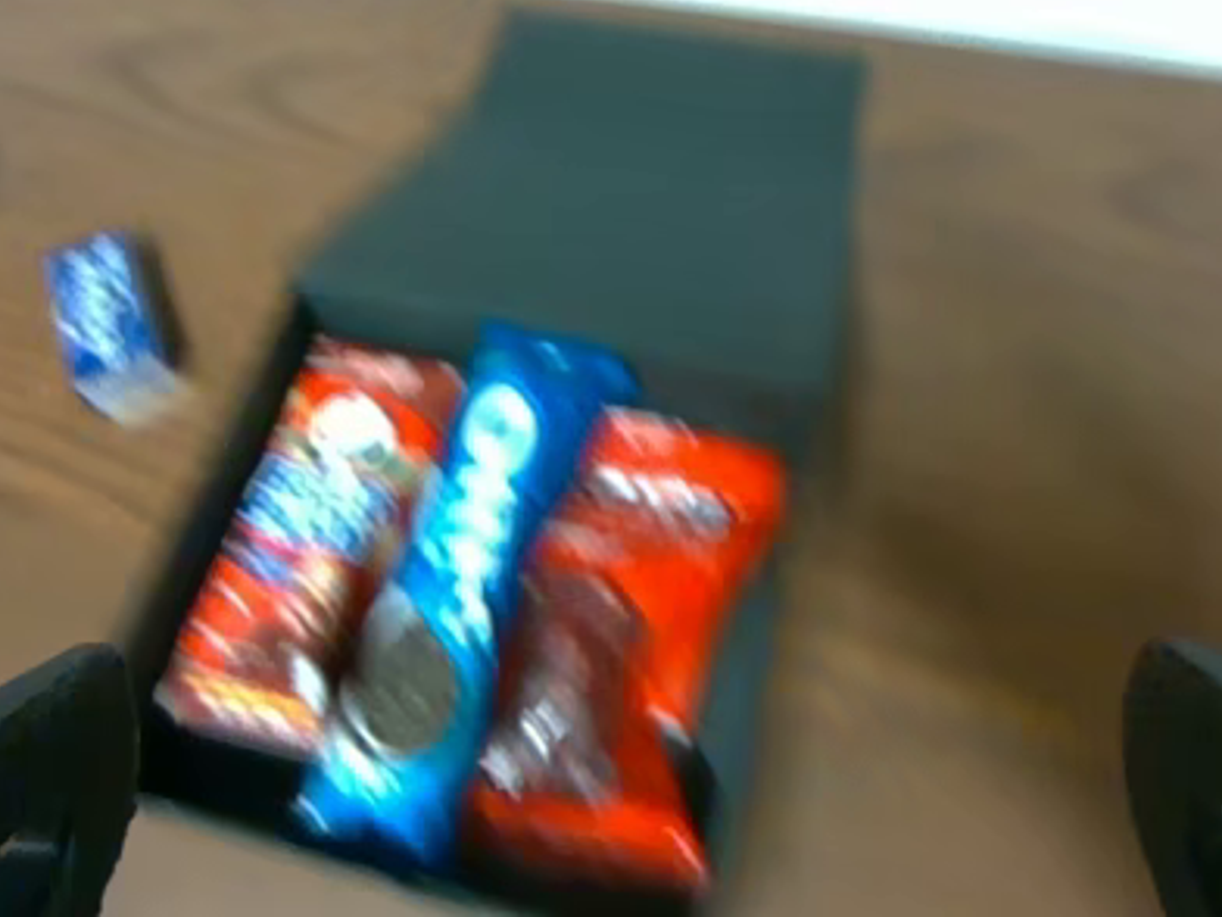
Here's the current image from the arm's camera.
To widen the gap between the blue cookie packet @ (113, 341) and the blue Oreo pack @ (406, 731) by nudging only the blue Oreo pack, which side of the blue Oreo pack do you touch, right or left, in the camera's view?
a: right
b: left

b: left

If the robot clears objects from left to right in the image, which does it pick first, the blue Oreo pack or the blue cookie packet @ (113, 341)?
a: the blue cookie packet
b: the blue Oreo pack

a: the blue cookie packet

